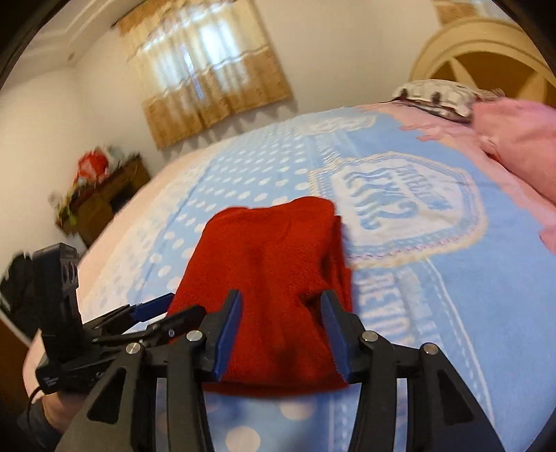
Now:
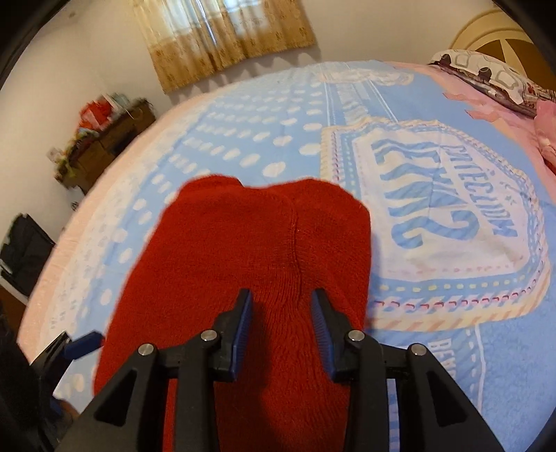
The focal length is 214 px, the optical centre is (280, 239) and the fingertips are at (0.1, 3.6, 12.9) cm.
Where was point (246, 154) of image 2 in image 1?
[256, 194]
